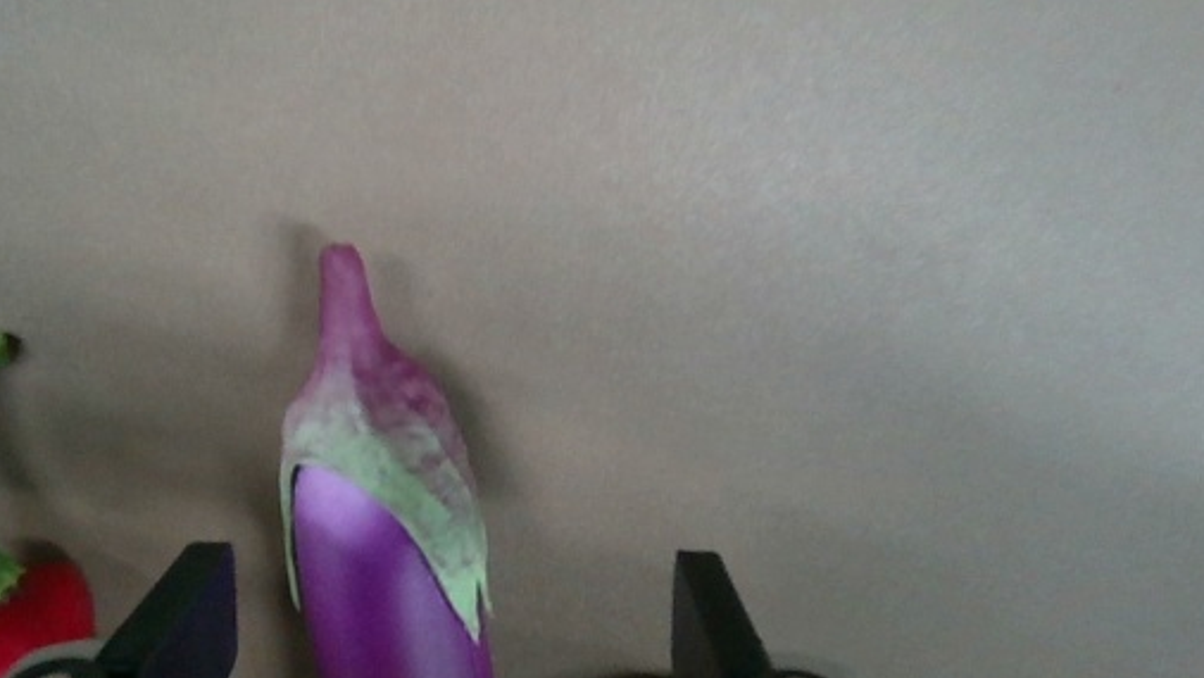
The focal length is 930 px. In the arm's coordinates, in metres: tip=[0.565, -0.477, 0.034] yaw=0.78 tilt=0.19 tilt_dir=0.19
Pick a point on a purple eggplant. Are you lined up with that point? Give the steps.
Purple eggplant: pixel (391, 603)
Going straight down, the gripper lands at: (453, 615)
Error right in the picture ≈ -0.011 m
Error up in the picture ≈ 0.005 m
Picture right, in the arm's axes = (cos(yaw), sin(yaw)) = (cos(0.78), sin(0.78)) = (0.711, 0.703)
Picture up, in the arm's axes = (-sin(yaw), cos(yaw)) = (-0.703, 0.711)
Move = error right × picture right + error up × picture up = -0.011 × (0.711, 0.703) + 0.005 × (-0.703, 0.711) = (-0.011, -0.004) m
Target = tip + move = (0.565, -0.477) + (-0.011, -0.004) = (0.554, -0.481) m
Length of the move = √((-0.011)² + (-0.004)²) = 0.012 m
Lined up (within 0.02 m)? 0.012 < 0.02, so yes
